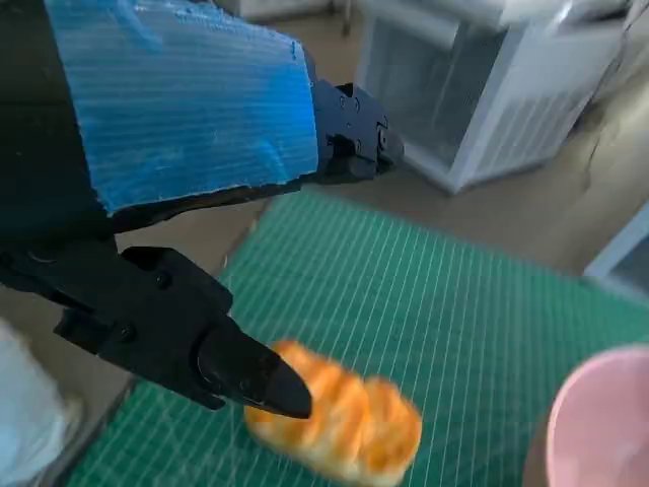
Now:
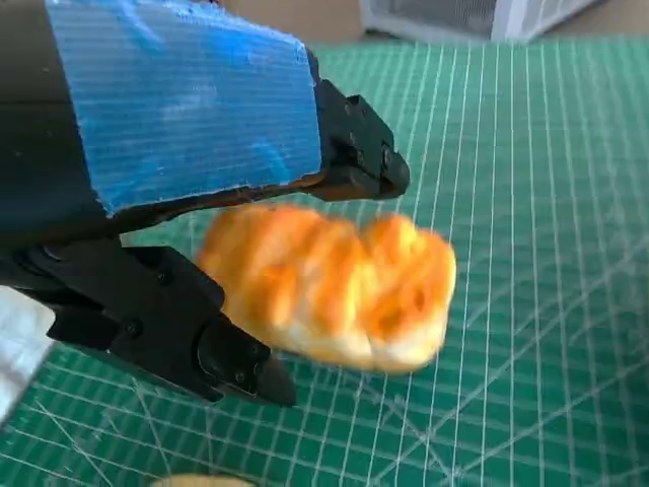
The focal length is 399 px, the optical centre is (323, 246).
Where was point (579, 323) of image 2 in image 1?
[481, 478]
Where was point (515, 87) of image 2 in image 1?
[469, 287]
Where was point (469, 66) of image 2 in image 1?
[442, 258]
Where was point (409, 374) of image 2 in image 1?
out of view
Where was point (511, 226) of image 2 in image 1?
[451, 398]
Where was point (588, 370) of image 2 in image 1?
out of view
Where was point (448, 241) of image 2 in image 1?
[411, 399]
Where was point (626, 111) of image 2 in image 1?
[532, 327]
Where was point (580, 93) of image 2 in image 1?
[508, 305]
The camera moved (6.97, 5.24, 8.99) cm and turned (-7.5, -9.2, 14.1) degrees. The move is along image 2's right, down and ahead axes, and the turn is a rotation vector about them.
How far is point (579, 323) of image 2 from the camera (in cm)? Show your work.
Same point in image 1: (481, 478)
Lens distortion: small
Without the rotation = (481, 478) rotated by (7.5, 9.2, -14.1) degrees = (597, 377)
Shift in y = 377 - 323 = 54 px
Pixels from centre = 377 - 246 = 131 px
Depth = (focal length * move down - pixels from centre * move ahead) / shift = (399 * 5.24 - 131 * 8.99) / 54 = (2090.76 - 1177.69) / 54 = 913.07 / 54 = 16.9 cm
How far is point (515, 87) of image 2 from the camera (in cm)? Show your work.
Same point in image 1: (469, 287)
Lens distortion: small
Without the rotation = (469, 287) rotated by (7.5, 9.2, -14.1) degrees = (546, 188)
Shift in y = 188 - 87 = 101 px
Pixels from centre = 188 - 246 = -58 px
Depth = (focal length * move down - pixels from centre * move ahead) / shift = (399 * 5.24 - (-58) * 8.99) / 101 = (2090.76 - (-521.42)) / 101 = 2612.18 / 101 = 25.9 cm
